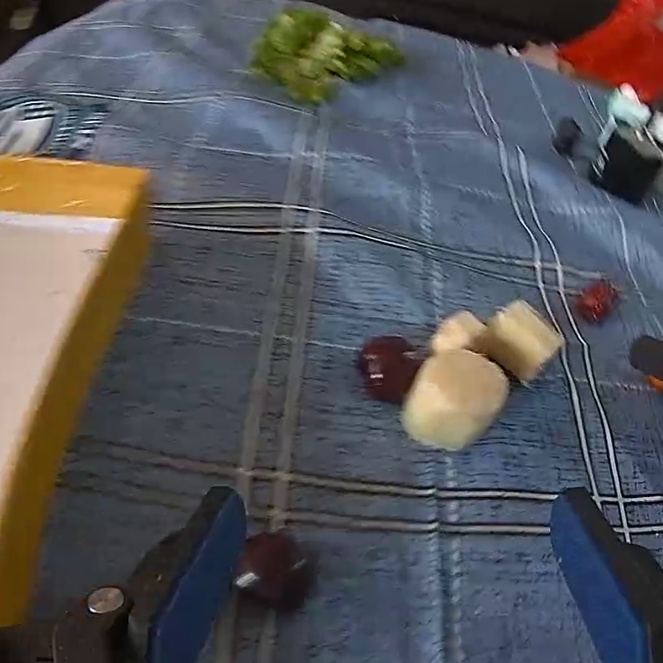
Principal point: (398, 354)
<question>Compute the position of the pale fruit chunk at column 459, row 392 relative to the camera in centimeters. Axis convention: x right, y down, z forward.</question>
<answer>2.4, 1.4, 20.4</answer>
